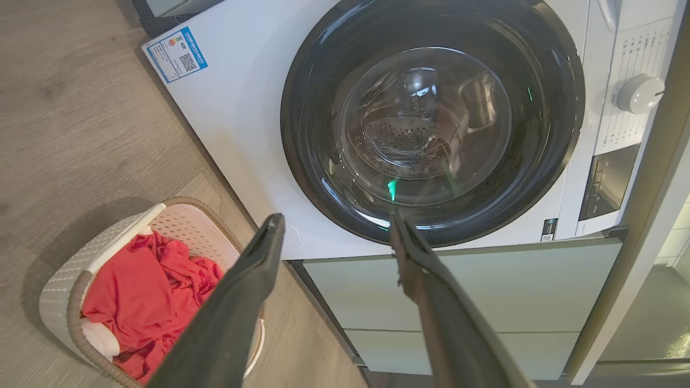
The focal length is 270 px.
Q1. need distance the spot at pixel (567, 81) to the basket at (59, 290)
No need to be exact.
A1. 26 in

Q2. How distant is the spot at pixel (54, 110) from the spot at pixel (371, 82)? No need to be exact.
A2. 19 in

Q3. What's the distance from my viewpoint to the spot at pixel (371, 82)? No need to be exact.
A3. 18 in

Q4. Compare the basket at (59, 290) with the spot at pixel (340, 206): which one is closer to the camera?
A4. The basket at (59, 290)

Q5. Looking at this photo, what's the depth of the spot at pixel (567, 81)? No need to be exact.
A5. 13 in

Q6. quick q: the spot at pixel (224, 70) farther from cam than the spot at pixel (418, 263)?
A6. Yes

Q7. Give the depth of the spot at pixel (620, 120) relative to the camera. No need to be exact.
A7. 15 in

Q8. Depth of the spot at pixel (54, 110) from the viewer? No need to be exact.
A8. 14 in

